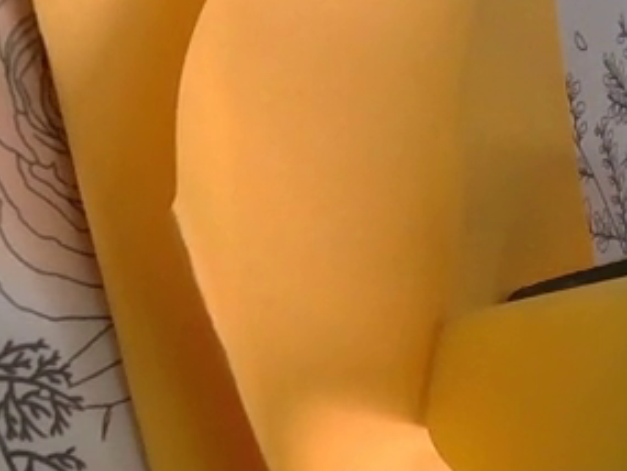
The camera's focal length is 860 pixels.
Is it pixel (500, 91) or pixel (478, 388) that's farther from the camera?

pixel (500, 91)

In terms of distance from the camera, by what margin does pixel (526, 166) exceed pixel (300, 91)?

3.5 cm

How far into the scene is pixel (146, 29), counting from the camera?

8.4 cm

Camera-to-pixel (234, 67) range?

9.1 cm

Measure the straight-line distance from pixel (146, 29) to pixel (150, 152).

1.2 cm

